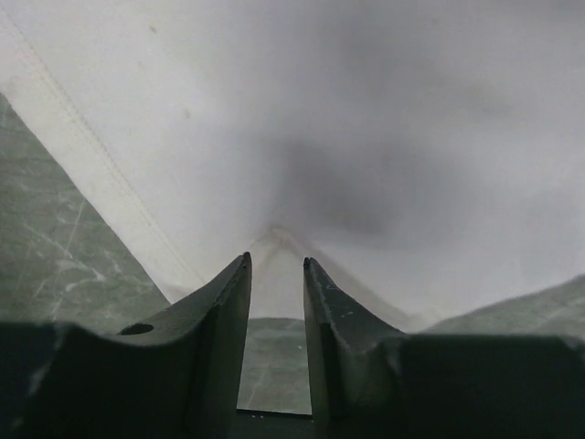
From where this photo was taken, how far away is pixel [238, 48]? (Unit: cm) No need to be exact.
13
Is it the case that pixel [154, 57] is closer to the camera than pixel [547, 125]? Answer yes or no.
Yes
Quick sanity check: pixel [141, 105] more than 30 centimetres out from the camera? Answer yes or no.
No
